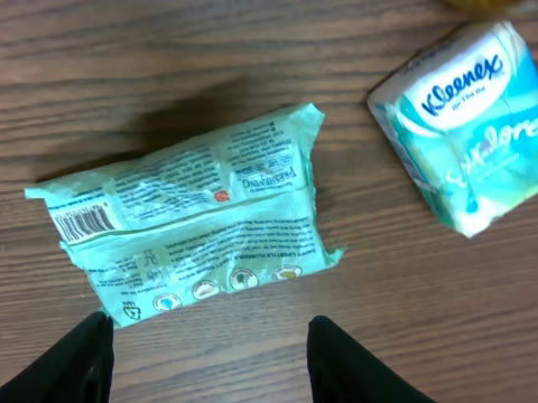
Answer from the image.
vertical error from the gripper's centerline to the small Kleenex pack, wrist view ... up: 1.6in
the small Kleenex pack L-R distance from jaws ... right: 3.9in
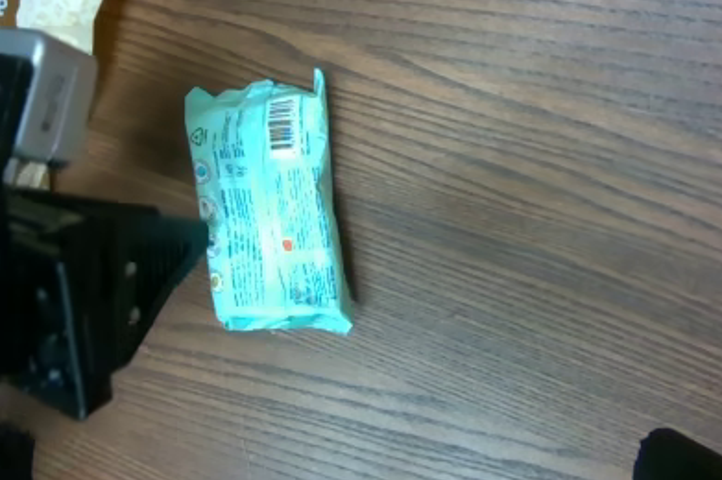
the mint-green packet at (266, 204) L-R distance from jaws ... left: 1.6in
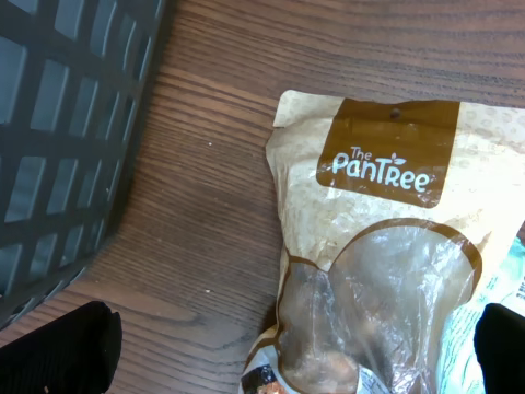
the pouch at (394, 219) L-R distance from jaws ... right: 2.4in
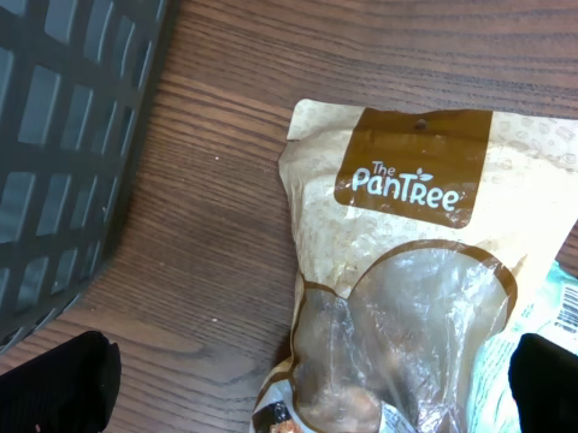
the pouch at (431, 241) L-R distance from jaws ... right: 2.6in
